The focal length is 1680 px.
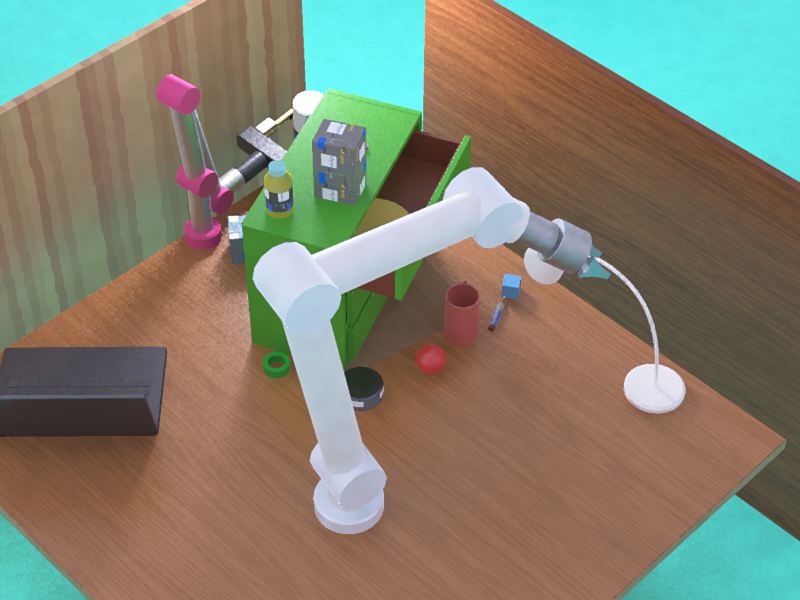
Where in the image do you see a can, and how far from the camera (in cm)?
(364,387), 310.2 cm

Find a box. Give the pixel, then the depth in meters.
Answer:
[339, 161], 2.961 meters

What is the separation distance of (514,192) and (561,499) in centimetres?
97.6

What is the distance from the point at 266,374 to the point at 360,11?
80.05 inches

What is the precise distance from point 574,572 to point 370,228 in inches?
29.13

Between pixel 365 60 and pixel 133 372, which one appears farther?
pixel 365 60

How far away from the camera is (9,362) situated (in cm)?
317.0

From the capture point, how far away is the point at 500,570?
2.870 meters

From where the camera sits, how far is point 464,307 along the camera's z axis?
3146mm

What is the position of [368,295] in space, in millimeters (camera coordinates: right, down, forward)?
(-59, -8, 3149)

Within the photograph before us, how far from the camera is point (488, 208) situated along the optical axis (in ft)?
8.966

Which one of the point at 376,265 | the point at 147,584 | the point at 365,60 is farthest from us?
the point at 365,60

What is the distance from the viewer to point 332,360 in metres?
2.600

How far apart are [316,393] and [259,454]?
1.422 feet

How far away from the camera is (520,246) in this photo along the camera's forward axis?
3842mm

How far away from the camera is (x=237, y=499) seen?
2969 millimetres

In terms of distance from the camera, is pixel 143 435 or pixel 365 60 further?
pixel 365 60

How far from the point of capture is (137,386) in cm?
313.1

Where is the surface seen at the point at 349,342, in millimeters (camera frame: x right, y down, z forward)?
(-94, 79, 3141)
